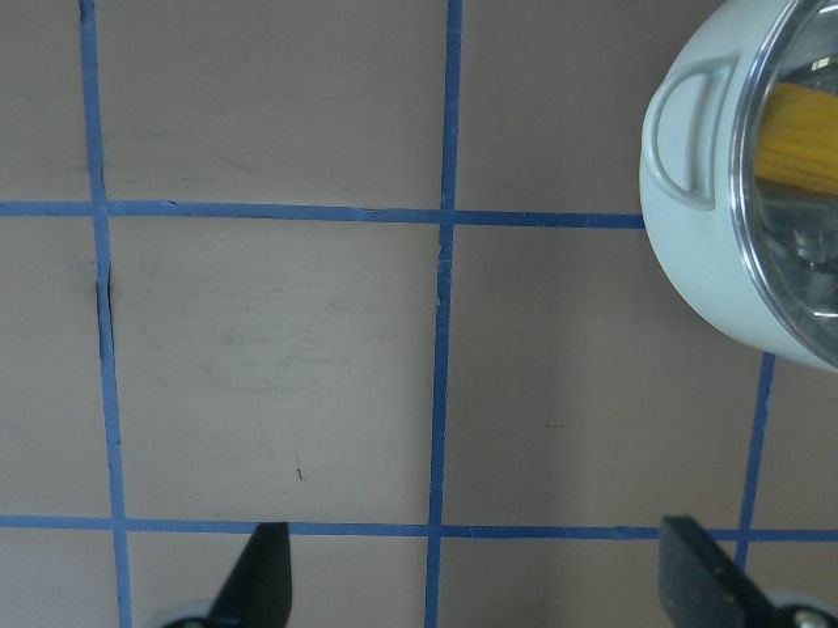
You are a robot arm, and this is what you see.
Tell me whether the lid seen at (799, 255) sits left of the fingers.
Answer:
No
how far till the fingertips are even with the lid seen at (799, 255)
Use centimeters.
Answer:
Approx. 23.7 cm
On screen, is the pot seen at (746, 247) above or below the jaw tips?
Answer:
Above
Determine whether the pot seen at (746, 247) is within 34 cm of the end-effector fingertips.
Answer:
Yes
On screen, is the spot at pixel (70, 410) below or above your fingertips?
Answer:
Above
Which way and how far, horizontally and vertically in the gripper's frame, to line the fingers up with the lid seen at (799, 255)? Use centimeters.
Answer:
Right 23.1 cm; up 7.2 cm
